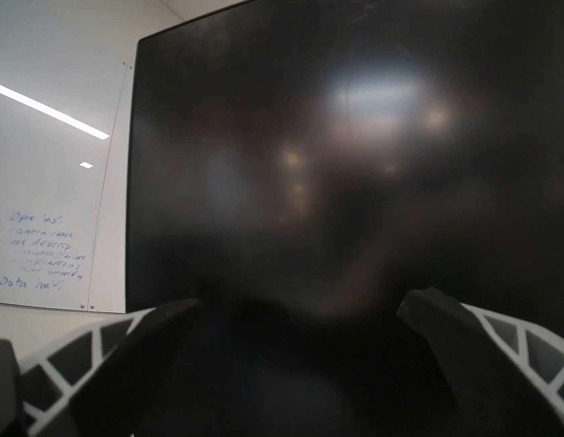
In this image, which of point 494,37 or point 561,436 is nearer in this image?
point 561,436

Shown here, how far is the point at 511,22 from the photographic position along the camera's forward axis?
109 millimetres

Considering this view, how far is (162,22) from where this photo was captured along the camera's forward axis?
1903 mm

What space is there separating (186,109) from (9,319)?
1286 mm

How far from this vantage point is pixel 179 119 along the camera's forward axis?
151 mm

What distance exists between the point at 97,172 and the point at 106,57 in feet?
1.955

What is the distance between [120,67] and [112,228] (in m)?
0.821

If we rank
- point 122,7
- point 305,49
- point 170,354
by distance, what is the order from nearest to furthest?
point 170,354 → point 305,49 → point 122,7

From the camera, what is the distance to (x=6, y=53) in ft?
3.656

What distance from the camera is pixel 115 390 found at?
71mm

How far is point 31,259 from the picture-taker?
3.660 ft

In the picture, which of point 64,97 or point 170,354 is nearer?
point 170,354

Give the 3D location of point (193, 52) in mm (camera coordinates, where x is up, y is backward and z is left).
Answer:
(81, -156, 44)

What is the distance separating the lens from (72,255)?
4.104 ft

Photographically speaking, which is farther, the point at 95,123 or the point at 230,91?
the point at 95,123

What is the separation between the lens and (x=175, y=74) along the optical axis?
0.517 feet

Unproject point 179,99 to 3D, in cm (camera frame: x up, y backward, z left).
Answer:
(5.6, -15.3, 4.9)

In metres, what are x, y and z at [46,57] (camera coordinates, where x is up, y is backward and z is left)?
(0.676, -1.266, 1.006)

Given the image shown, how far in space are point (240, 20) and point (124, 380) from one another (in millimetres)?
154

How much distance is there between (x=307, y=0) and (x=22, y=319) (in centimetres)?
135.5

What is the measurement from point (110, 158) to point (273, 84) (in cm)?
156.5

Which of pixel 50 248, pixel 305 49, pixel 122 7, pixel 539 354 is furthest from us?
pixel 122 7

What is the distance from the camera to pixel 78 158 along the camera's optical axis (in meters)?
1.352
